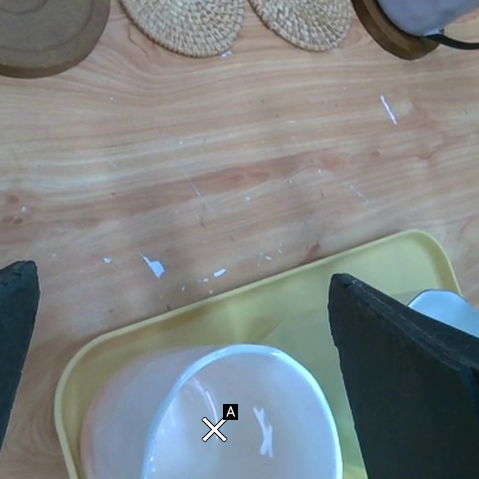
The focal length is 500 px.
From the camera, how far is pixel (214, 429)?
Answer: 25.7cm
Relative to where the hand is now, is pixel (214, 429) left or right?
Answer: Right
